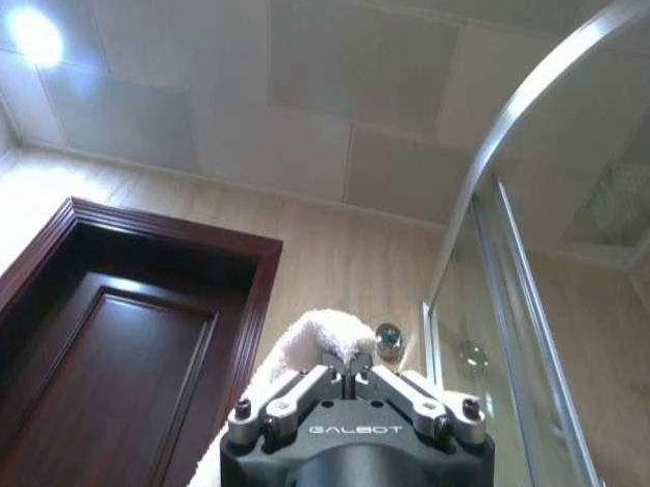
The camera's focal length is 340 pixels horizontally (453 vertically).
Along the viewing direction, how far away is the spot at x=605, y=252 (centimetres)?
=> 131.5
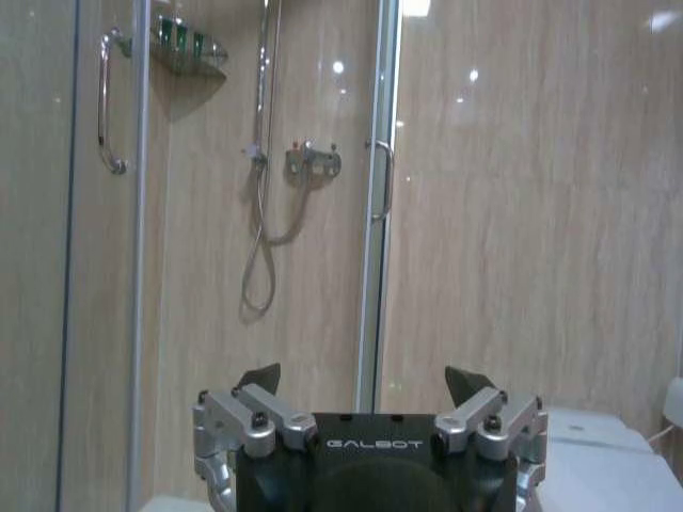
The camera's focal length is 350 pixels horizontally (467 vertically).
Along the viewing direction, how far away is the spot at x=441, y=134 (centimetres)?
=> 130.4
